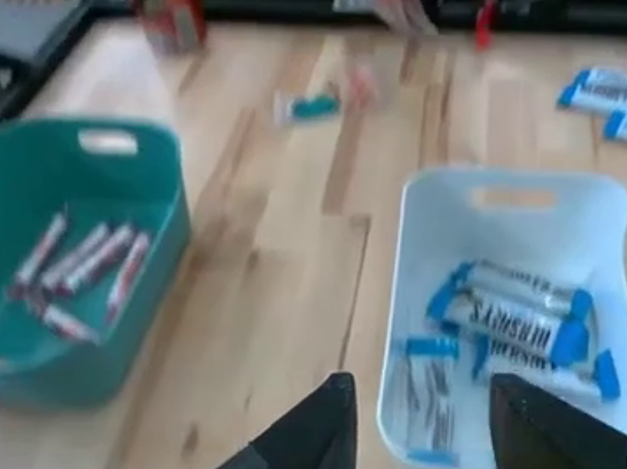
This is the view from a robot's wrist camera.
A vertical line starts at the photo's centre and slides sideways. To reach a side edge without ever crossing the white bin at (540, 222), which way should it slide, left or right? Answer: Left.
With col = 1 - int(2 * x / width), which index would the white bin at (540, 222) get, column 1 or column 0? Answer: Column 0.
